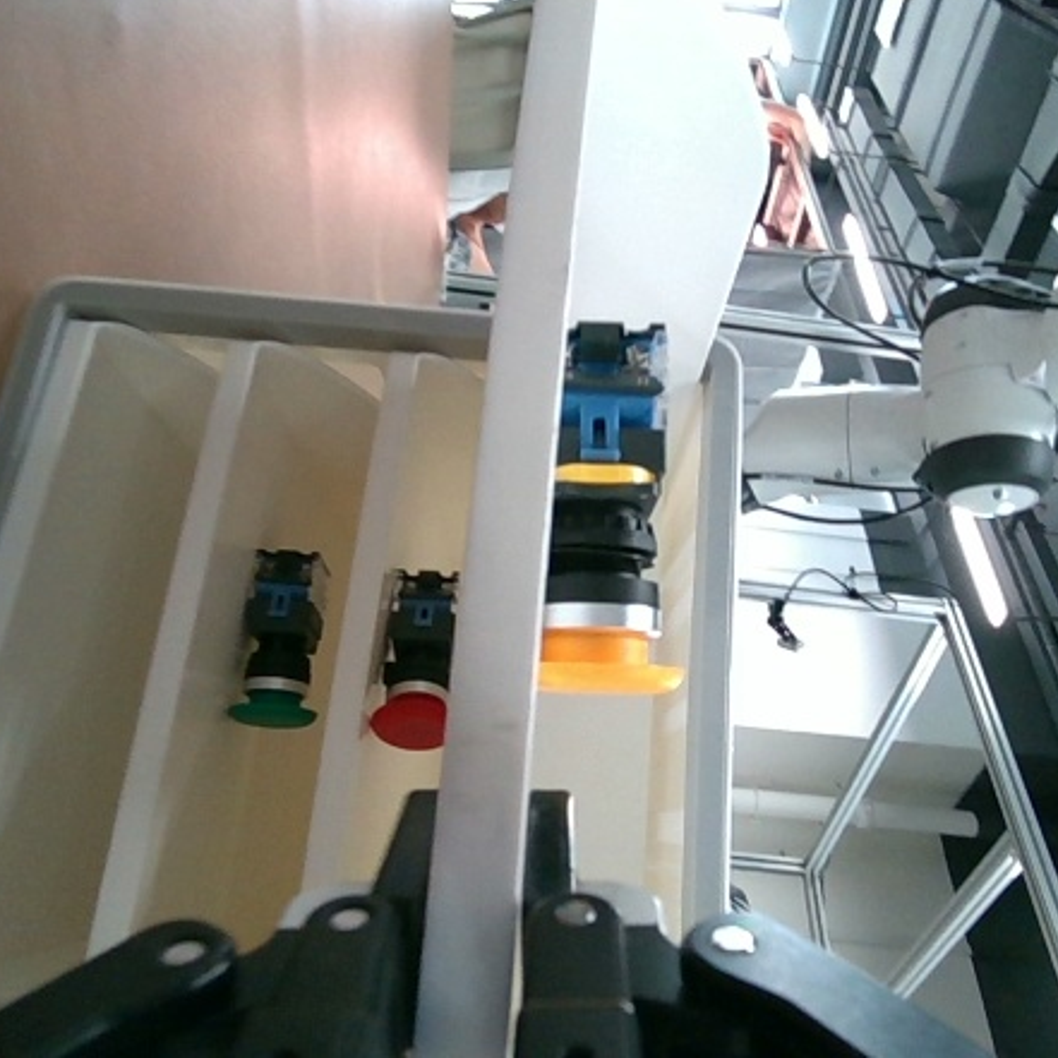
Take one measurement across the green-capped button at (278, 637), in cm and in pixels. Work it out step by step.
True span ≈ 8.1 cm
Edges: (271, 728), (285, 549)
Span in the image = √((285 − 271)² + (728 − 549)²) = 180 px
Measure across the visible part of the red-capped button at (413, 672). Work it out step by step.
True span ≈ 8.1 cm
Edges: (405, 750), (424, 571)
Span in the image = √((424 − 405)² + (750 − 571)²) = 180 px
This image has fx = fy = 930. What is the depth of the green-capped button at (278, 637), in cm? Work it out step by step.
Distance from the camera = focal length × true span / span in the image = 930 × 8.1 / 180 = 41.9 cm
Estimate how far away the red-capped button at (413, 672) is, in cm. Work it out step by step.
Distance from the camera = focal length × true span / span in the image = 930 × 8.1 / 180 = 41.9 cm
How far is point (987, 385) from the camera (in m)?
0.80
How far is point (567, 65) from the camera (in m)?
0.15
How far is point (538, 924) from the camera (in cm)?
11.5
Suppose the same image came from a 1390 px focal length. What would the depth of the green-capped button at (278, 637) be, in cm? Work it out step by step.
Distance from the camera = focal length × true span / span in the image = 1390 × 8.1 / 180 = 62.5 cm
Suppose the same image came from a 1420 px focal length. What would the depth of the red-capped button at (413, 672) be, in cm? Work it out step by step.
Distance from the camera = focal length × true span / span in the image = 1420 × 8.1 / 180 = 63.9 cm
